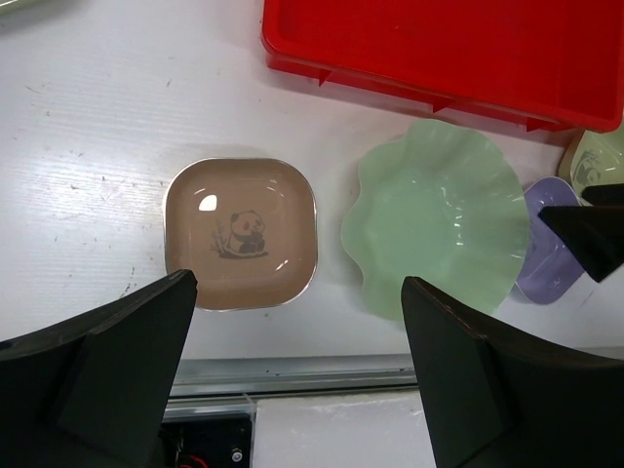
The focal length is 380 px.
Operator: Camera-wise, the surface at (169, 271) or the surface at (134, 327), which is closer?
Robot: The surface at (134, 327).
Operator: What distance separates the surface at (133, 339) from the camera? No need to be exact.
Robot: Around 10 cm.
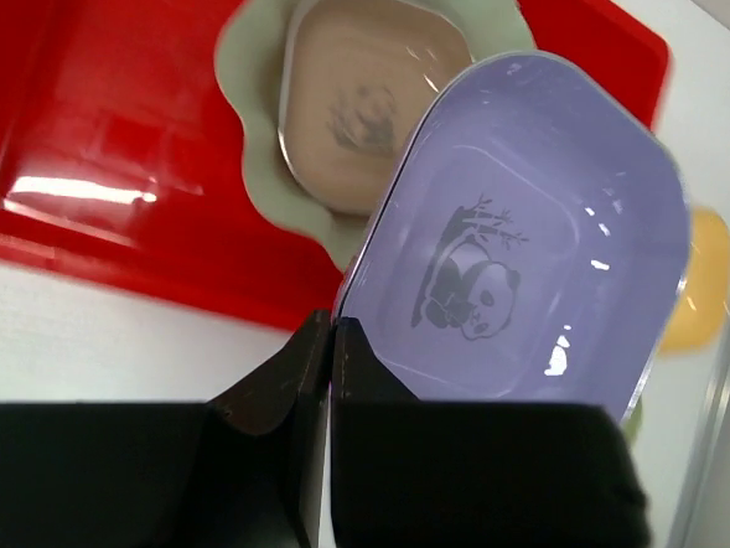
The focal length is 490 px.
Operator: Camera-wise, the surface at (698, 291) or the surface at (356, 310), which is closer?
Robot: The surface at (356, 310).
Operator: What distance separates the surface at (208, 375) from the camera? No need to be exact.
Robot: Around 34 cm.
